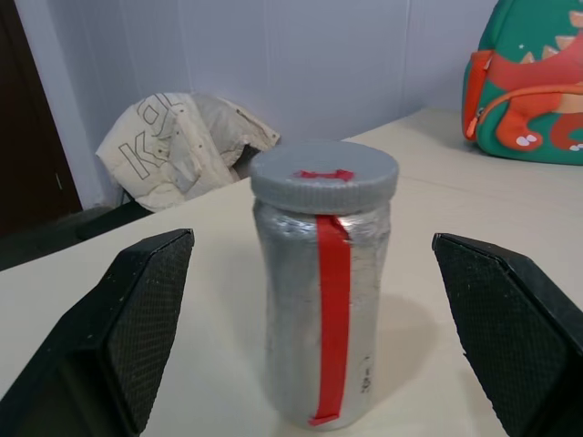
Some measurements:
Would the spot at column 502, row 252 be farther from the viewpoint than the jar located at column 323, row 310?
No
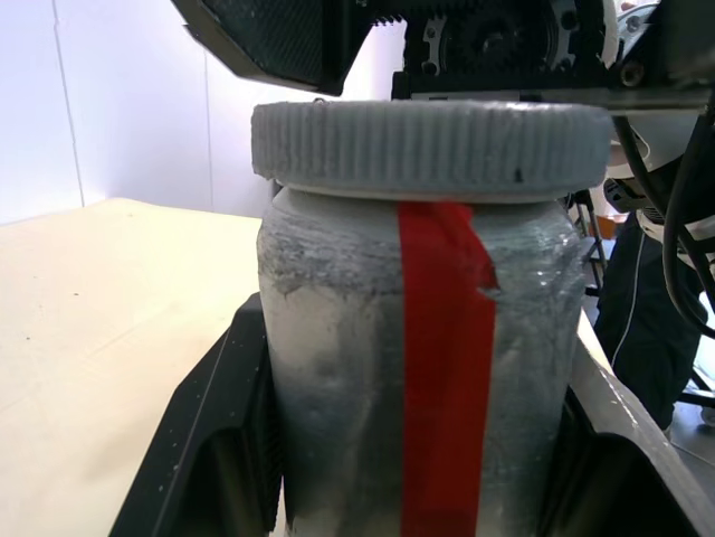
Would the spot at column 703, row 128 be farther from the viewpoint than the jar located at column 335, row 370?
Yes
